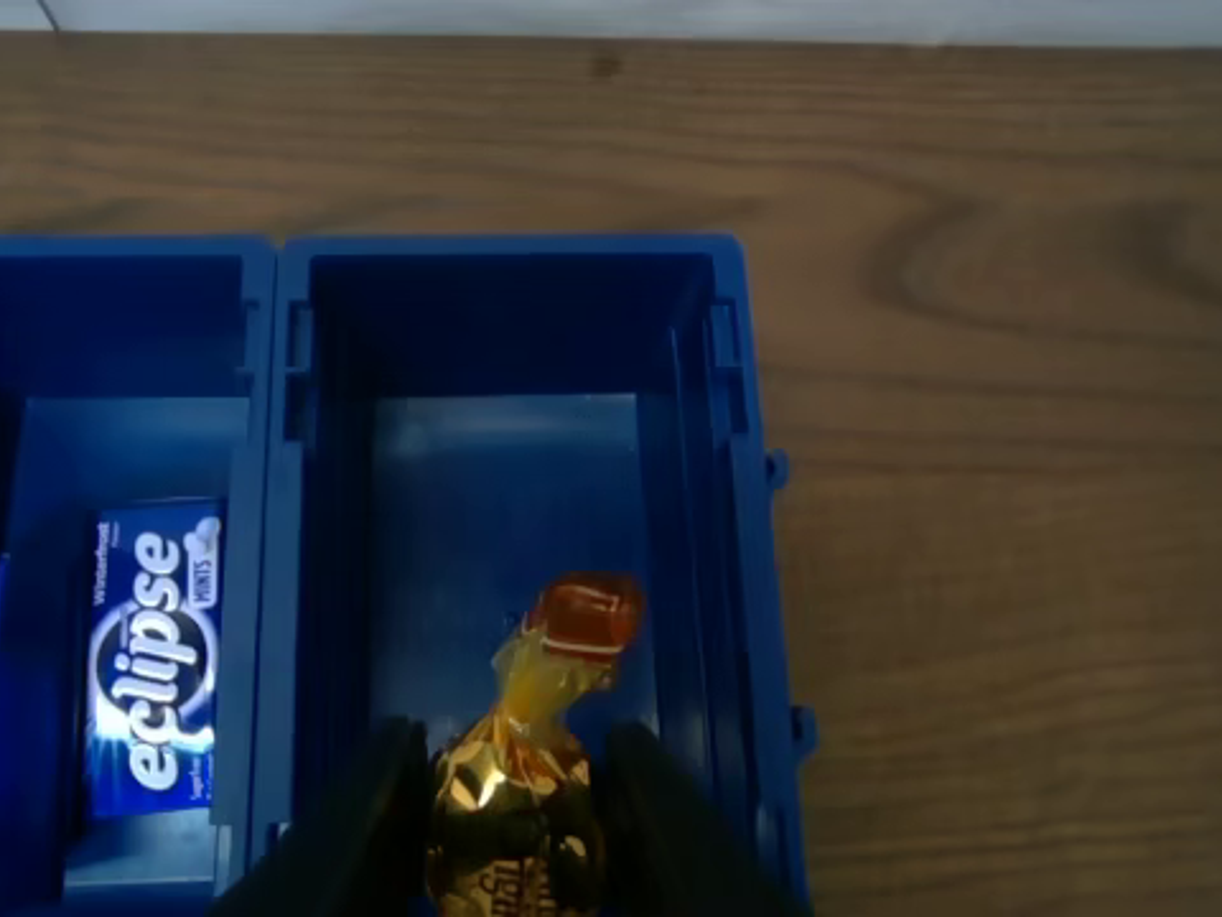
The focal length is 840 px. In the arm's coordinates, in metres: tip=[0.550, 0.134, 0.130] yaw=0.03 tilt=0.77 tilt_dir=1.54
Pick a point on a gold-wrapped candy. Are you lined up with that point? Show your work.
Gold-wrapped candy: at (535, 727)
Going straight down, the gripper lands at: (527, 722)
Error right in the image ≈ 0.000 m
Error up in the image ≈ 0.000 m
Image right, in the arm's axes = (cos(yaw), sin(yaw)) = (cos(0.03), sin(0.03)) = (1.000, 0.030)
Image up, in the arm's axes = (-sin(yaw), cos(yaw)) = (-0.030, 1.000)
Move = error right * image right + error up * image up = 0.000 * (1.000, 0.030) + 0.000 * (-0.030, 1.000) = (0.000, 0.000) m
Goal = tip + move = (0.550, 0.134) + (0.000, 0.000) = (0.550, 0.134) m
Distance to move = sqrt(0.000^2 + 0.000^2) = 0.000 m
Lined up (within 0.02 m)? 0.000 < 0.02, so yes
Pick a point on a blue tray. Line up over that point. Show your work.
Blue tray: at (507, 258)
Going straight down, the gripper lands at: (527, 722)
Error right in the image ≈ -0.003 m
Error up in the image ≈ 0.094 m
Image right, in the arm's axes = (cos(yaw), sin(yaw)) = (cos(0.03), sin(0.03)) = (1.000, 0.030)
Image up, in the arm's axes = (-sin(yaw), cos(yaw)) = (-0.030, 1.000)
Move = error right * image right + error up * image up = -0.003 * (1.000, 0.030) + 0.094 * (-0.030, 1.000) = (-0.006, 0.094) m
Goal = tip + move = (0.550, 0.134) + (-0.006, 0.094) = (0.544, 0.228) m
Distance to move = sqrt((-0.006)^2 + 0.094^2) = 0.094 m
Lined up before the move (within 0.02 m)? 0.094 >= 0.02, so no
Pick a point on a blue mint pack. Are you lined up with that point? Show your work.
Blue mint pack: at (141, 668)
Going straight down, the gripper lands at: (527, 722)
Error right in the image ≈ -0.087 m
Error up in the image ≈ 0.008 m
Image right, in the arm's axes = (cos(yaw), sin(yaw)) = (cos(0.03), sin(0.03)) = (1.000, 0.030)
Image up, in the arm's axes = (-sin(yaw), cos(yaw)) = (-0.030, 1.000)
Move = error right * image right + error up * image up = -0.087 * (1.000, 0.030) + 0.008 * (-0.030, 1.000) = (-0.087, 0.005) m
Goal = tip + move = (0.550, 0.134) + (-0.087, 0.005) = (0.463, 0.139) m
Distance to move = sqrt((-0.087)^2 + 0.005^2) = 0.087 m
Lined up (within 0.02 m)? 0.087 >= 0.02, so no
